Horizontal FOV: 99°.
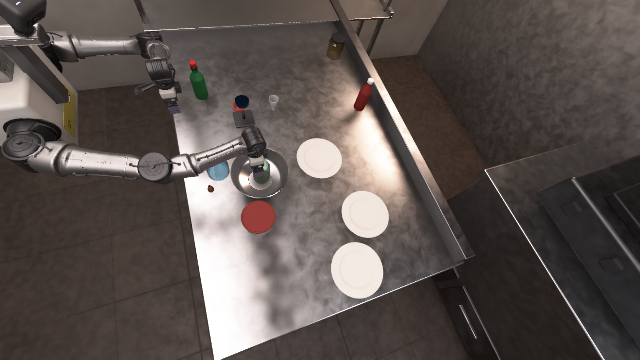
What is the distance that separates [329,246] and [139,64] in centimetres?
229.9

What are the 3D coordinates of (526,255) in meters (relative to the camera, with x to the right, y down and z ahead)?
(1.045, 0.382, 1.390)

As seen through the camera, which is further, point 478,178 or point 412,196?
point 478,178

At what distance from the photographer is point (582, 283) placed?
128.0 centimetres

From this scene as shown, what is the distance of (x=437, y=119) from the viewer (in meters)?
2.976

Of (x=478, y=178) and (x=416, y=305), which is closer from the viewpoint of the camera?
(x=416, y=305)

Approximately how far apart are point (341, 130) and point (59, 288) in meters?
2.031

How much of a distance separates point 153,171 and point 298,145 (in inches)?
28.78

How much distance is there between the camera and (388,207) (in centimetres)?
139.3

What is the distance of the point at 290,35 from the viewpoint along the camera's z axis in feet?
5.933

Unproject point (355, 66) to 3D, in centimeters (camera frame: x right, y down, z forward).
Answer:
(23.2, -74.1, 179.3)

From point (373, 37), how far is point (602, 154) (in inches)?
72.38

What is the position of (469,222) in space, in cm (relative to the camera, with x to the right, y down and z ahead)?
(92.1, 26.2, 169.1)

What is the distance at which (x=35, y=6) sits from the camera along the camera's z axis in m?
0.683

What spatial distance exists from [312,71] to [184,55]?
744mm

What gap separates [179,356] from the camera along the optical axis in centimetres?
170.4

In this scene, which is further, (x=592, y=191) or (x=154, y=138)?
(x=154, y=138)

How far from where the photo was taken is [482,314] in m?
1.762

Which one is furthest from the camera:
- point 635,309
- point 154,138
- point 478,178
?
point 478,178

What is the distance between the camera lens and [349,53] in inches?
71.81

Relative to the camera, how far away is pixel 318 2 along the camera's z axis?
74.44 inches

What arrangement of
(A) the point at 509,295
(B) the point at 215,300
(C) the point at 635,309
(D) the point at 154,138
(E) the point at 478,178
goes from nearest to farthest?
(B) the point at 215,300 → (C) the point at 635,309 → (A) the point at 509,295 → (D) the point at 154,138 → (E) the point at 478,178

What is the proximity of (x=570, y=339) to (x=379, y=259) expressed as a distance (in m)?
0.971
